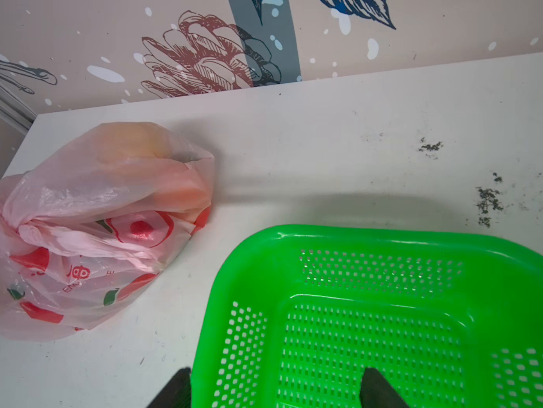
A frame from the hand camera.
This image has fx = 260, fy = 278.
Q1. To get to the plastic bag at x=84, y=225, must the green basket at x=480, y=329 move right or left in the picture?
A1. Left.

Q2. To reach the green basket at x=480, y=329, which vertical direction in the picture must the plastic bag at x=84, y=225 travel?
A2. Down.

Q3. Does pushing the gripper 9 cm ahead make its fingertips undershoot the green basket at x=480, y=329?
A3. Yes.

